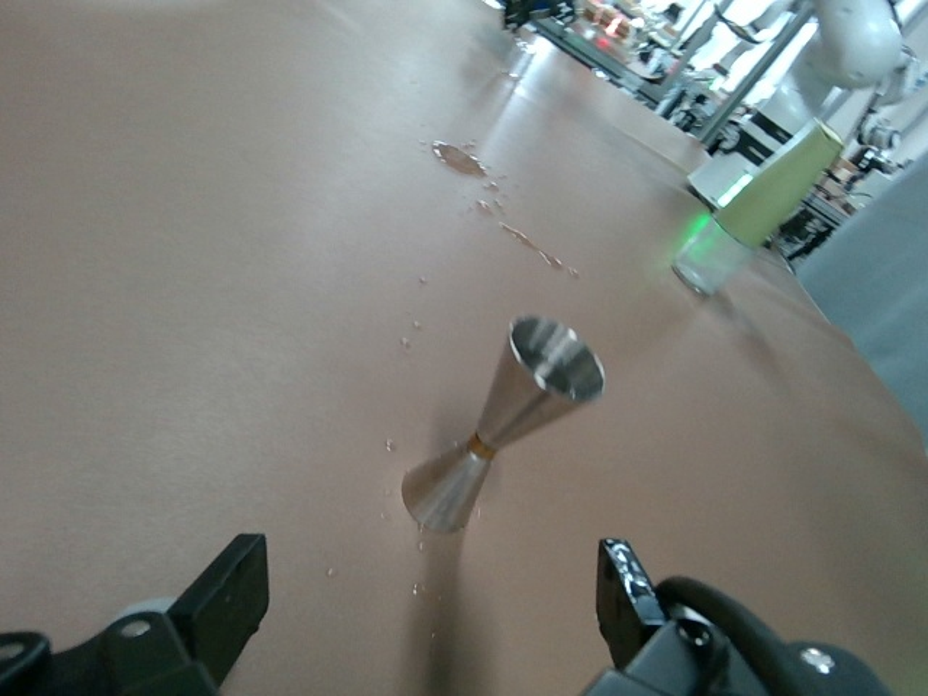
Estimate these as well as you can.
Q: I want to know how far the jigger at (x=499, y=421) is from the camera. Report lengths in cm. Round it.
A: 24 cm
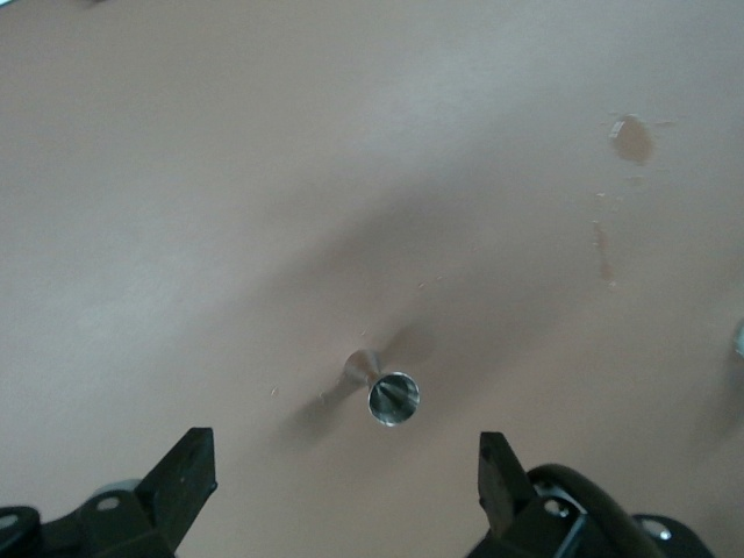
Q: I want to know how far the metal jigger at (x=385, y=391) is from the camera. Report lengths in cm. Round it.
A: 41 cm
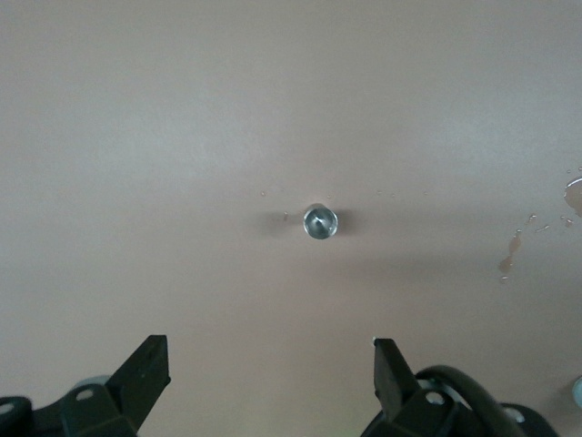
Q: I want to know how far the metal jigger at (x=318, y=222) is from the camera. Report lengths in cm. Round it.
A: 51 cm
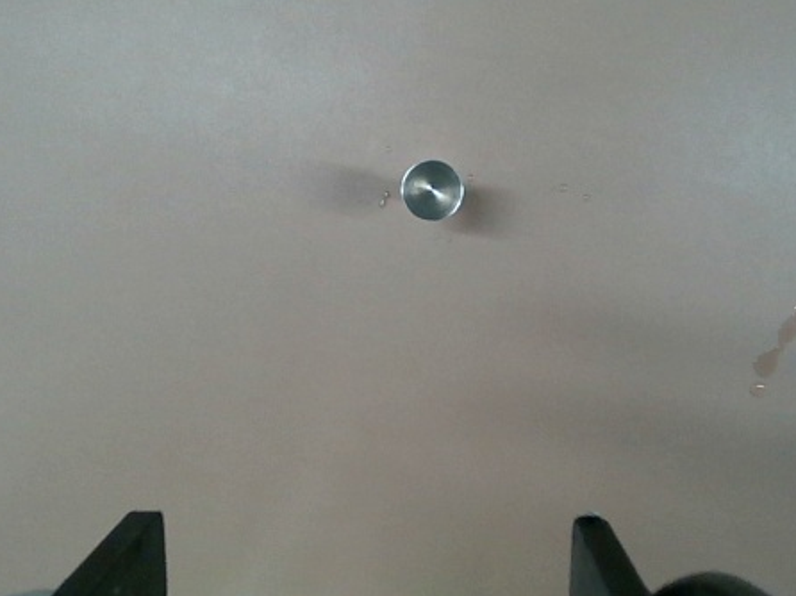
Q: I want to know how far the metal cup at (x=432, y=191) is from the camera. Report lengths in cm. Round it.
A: 55 cm
